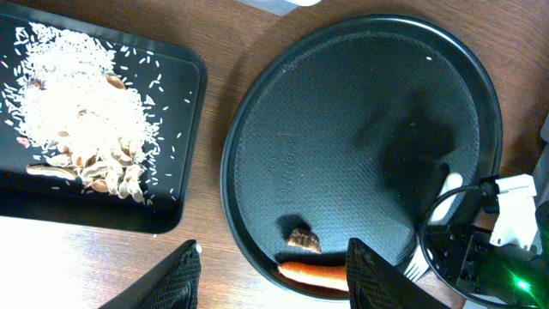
(1) The carrot is the goal: which vertical direction on screen gets the shallow black tray at (369, 116) there?
Solution: down
(2) which way from the jaws is the carrot in the image, right or left?
Solution: right
(3) So, are my fingers currently right of the shallow black tray at (369, 116)? Yes or no?
Solution: no
